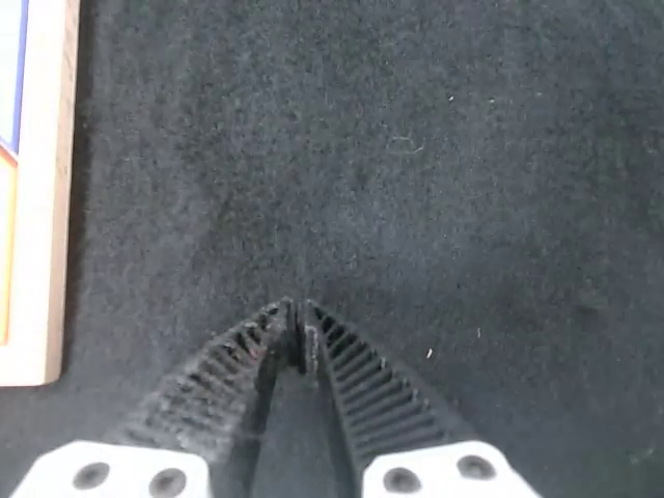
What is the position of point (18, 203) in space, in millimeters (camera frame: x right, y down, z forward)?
(-86, -11, 132)

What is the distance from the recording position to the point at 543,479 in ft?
0.474

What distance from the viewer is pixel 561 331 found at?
0.146 metres

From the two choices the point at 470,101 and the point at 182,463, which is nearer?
the point at 182,463

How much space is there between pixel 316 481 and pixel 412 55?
5.41 inches

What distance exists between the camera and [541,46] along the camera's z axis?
152 millimetres

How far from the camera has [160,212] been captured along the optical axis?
14.6 centimetres

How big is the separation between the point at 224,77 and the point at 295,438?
11.5 cm

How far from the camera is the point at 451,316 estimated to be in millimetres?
140

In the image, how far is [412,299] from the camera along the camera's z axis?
0.463 ft

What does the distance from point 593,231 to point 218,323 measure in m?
0.119

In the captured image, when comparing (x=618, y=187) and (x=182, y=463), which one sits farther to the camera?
(x=618, y=187)

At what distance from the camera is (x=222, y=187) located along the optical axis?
0.148 metres

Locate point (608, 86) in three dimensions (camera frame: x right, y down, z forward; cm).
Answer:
(9.0, -5.0, 15.1)

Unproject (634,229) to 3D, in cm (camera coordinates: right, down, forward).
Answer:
(9.7, -0.4, 14.9)

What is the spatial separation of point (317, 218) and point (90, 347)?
7.6 cm

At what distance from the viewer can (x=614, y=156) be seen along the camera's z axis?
5.92 inches

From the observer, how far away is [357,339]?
10.8cm

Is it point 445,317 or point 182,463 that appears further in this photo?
point 445,317

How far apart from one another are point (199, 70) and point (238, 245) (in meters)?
0.058

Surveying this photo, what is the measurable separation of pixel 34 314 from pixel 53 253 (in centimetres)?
1.7
